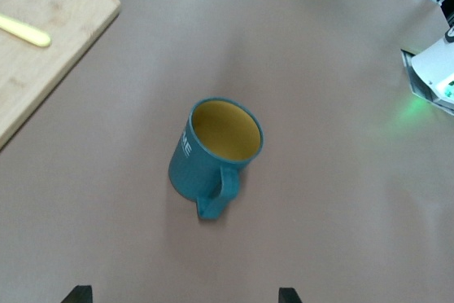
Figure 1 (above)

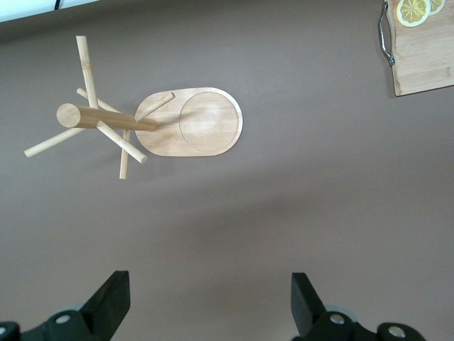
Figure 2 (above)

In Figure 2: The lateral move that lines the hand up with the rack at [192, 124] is 6.6cm left.
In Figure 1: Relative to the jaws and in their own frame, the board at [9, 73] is 21.3cm left, 15.9cm up and 20.3cm forward.
